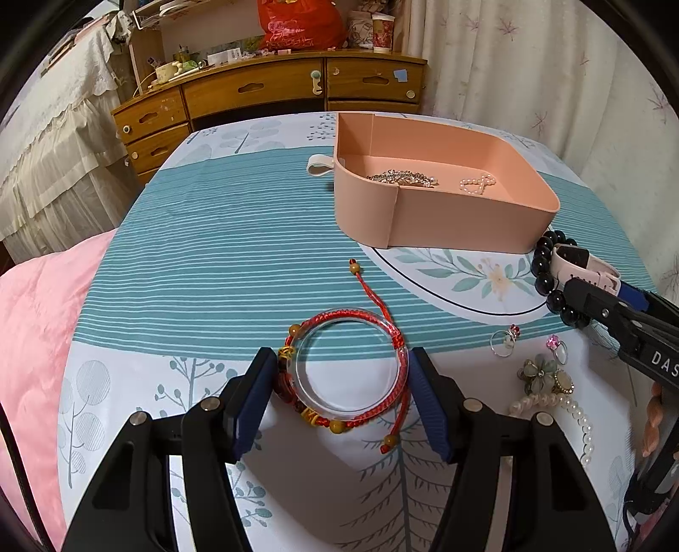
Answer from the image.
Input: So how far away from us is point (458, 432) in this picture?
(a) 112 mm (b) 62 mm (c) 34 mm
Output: (b) 62 mm
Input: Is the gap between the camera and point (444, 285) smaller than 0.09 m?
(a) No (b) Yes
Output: (a) No
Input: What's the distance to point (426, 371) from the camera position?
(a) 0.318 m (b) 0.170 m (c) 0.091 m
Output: (c) 0.091 m
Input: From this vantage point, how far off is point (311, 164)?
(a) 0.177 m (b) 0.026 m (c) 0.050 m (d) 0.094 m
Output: (a) 0.177 m
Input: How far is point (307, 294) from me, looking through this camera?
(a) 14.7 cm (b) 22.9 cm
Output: (a) 14.7 cm
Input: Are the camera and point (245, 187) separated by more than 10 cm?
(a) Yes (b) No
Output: (a) Yes
